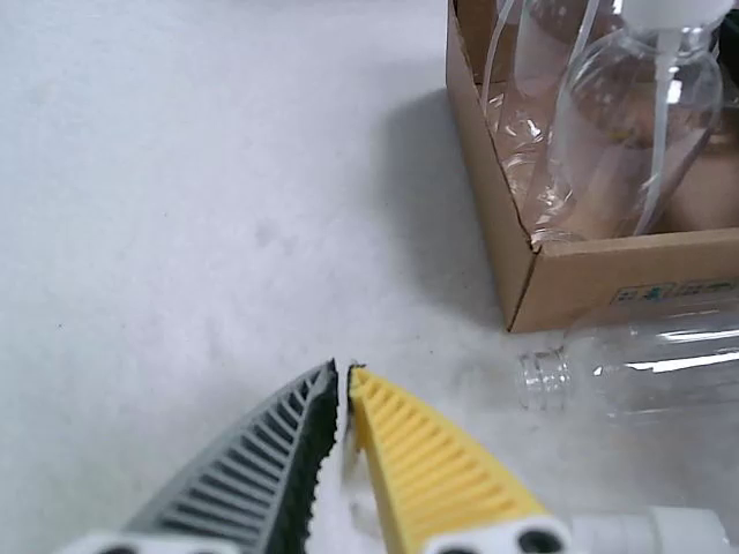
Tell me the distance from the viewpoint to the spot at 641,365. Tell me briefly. The spot at 641,365 lies at roughly 18.3 cm from the camera.
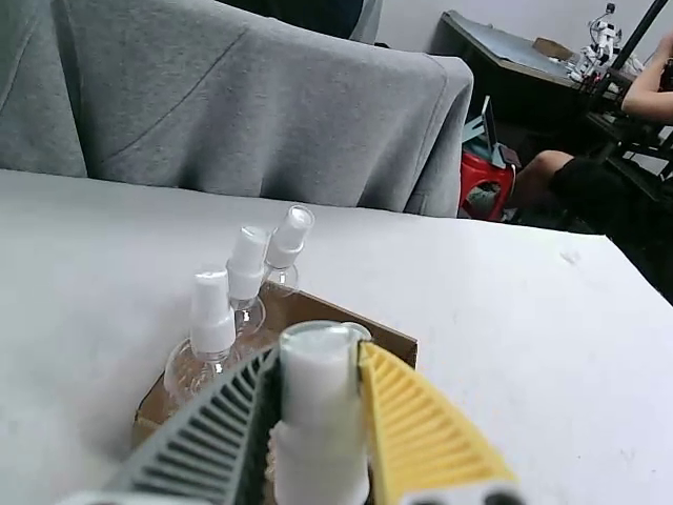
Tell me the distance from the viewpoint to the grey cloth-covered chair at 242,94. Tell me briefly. The grey cloth-covered chair at 242,94 lies at roughly 47.1 cm from the camera.
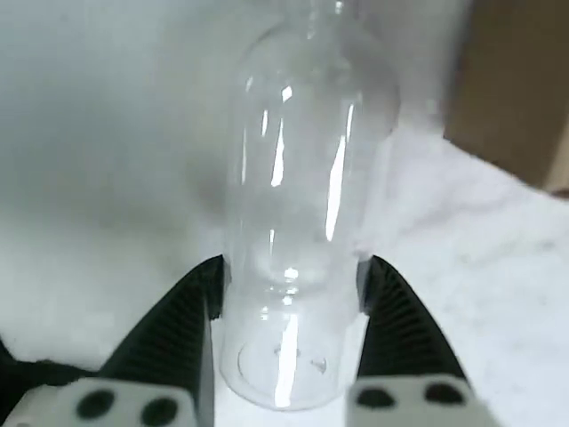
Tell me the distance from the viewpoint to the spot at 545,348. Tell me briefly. The spot at 545,348 lies at roughly 16.6 cm from the camera.
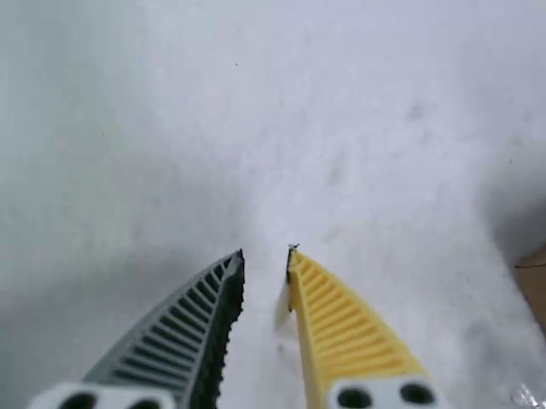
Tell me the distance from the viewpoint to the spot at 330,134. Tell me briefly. The spot at 330,134 lies at roughly 18.0 cm from the camera.
